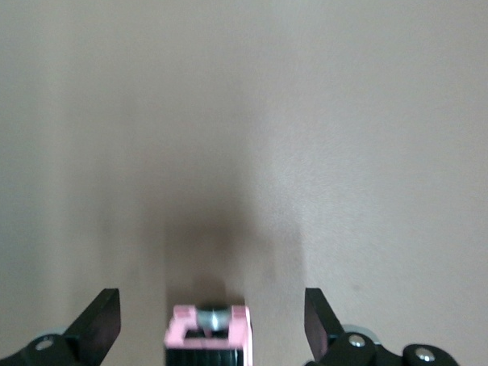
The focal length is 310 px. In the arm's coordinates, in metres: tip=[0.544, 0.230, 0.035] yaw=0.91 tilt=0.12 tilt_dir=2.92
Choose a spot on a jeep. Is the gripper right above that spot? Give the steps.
Jeep: at (207, 335)
Going straight down, the gripper lands at: (219, 272)
Offset right in the picture ≈ -0.004 m
Offset up in the picture ≈ -0.026 m
Picture right, in the arm's axes = (cos(yaw), sin(yaw)) = (cos(0.91), sin(0.91)) = (0.614, 0.790)
Picture up, in the arm's axes = (-sin(yaw), cos(yaw)) = (-0.790, 0.614)
Move = offset right × picture right + offset up × picture up = -0.004 × (0.614, 0.790) + (-0.026) × (-0.790, 0.614) = (0.018, -0.019) m
Goal = tip + move = (0.544, 0.230) + (0.018, -0.019) = (0.562, 0.211) m
Distance to move = √(0.018² + (-0.019)²) = 0.026 m
Lined up (within 0.02 m)? 0.026 ≥ 0.02, so no
